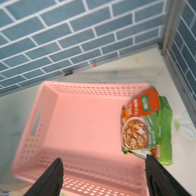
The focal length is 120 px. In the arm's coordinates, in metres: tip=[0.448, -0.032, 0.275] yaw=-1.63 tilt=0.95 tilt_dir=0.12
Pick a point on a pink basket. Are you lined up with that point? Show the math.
Pink basket: at (80, 123)
Spot straight below the gripper: (125, 159)
Gap right in the picture ≈ -0.140 m
Gap up in the picture ≈ 0.096 m
Picture right, in the arm's axes = (cos(yaw), sin(yaw)) = (cos(-1.63), sin(-1.63)) = (-0.059, -0.998)
Picture up, in the arm's axes = (-sin(yaw), cos(yaw)) = (0.998, -0.059)
Move = gap right × picture right + gap up × picture up = -0.140 × (-0.059, -0.998) + 0.096 × (0.998, -0.059) = (0.104, 0.134) m
Target = tip + move = (0.448, -0.032) + (0.104, 0.134) = (0.552, 0.102) m
Distance to move = √(0.104² + 0.134²) = 0.170 m
Lined up (within 0.02 m)? 0.170 ≥ 0.02, so no
